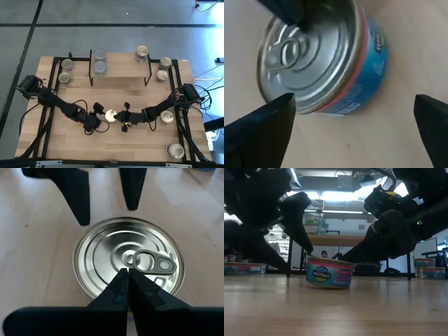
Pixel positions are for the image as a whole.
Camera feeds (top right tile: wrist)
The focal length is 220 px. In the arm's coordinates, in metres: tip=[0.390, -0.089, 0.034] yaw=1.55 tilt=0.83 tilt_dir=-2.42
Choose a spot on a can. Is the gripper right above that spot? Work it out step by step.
Can: at (320, 55)
Spot straight below the gripper: (392, 106)
Offset right in the image ≈ -0.022 m
Offset up in the image ≈ 0.028 m
Image right, in the arm's axes = (cos(yaw), sin(yaw)) = (cos(1.55), sin(1.55)) = (0.021, 1.000)
Image up, in the arm's axes = (-sin(yaw), cos(yaw)) = (-1.000, 0.021)
Move = offset right · image right + offset up · image up = -0.022 · (0.021, 1.000) + 0.028 · (-1.000, 0.021) = (-0.028, -0.021) m
New position = tip + move = (0.390, -0.089) + (-0.028, -0.021) = (0.362, -0.110) m
Distance to move = √((-0.028)² + (-0.021)²) = 0.035 m
Lined up (within 0.02 m)? 0.035 ≥ 0.02, so no
